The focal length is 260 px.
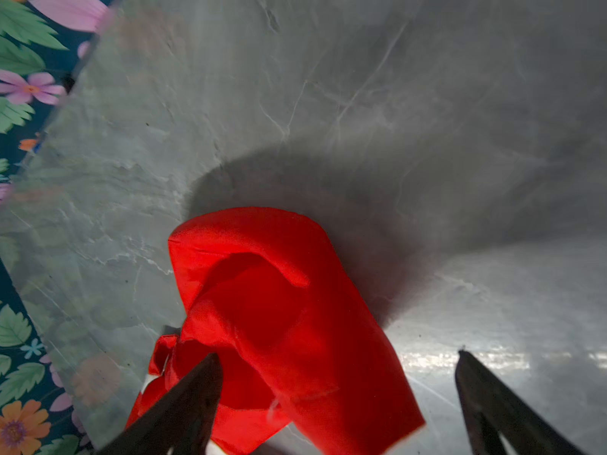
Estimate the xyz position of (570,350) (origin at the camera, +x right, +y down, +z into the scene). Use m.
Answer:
(0.120, 0.052, 0.104)

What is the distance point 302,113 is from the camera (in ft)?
0.476

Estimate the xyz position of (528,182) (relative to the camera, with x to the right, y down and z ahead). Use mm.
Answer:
(95, -18, 98)

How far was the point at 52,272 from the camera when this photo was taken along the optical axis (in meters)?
0.431

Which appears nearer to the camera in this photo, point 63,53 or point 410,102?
point 410,102

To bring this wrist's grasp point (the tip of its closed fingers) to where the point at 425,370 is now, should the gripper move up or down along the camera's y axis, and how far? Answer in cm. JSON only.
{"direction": "down", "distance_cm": 2.8}

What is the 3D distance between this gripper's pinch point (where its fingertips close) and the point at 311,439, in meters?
0.026

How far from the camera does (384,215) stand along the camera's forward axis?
134mm

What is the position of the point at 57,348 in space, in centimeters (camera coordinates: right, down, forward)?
(-45.1, 20.8, 52.2)

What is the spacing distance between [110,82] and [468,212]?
29.4 cm

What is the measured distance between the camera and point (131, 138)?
0.784 ft

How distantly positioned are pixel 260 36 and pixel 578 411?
0.241 m

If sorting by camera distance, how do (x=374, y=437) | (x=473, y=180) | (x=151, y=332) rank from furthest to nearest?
(x=151, y=332), (x=473, y=180), (x=374, y=437)

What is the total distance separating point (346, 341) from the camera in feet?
0.332

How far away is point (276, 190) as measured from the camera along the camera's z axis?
0.168 metres

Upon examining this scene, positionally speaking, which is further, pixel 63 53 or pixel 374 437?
pixel 63 53

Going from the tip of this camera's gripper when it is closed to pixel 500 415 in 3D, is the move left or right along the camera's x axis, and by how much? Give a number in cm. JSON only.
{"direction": "right", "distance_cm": 4.3}

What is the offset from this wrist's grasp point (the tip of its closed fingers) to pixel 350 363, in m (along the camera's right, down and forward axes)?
(0.009, -0.001, 0.001)

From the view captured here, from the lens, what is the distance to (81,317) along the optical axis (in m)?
0.416

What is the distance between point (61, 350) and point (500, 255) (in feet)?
2.270

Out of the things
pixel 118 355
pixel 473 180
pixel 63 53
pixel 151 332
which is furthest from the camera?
pixel 118 355

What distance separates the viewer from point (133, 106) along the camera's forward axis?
226 mm

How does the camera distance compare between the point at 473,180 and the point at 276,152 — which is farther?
the point at 276,152

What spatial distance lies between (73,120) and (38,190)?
16.5 cm

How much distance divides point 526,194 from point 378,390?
0.096 meters

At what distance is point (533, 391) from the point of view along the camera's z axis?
0.115 meters
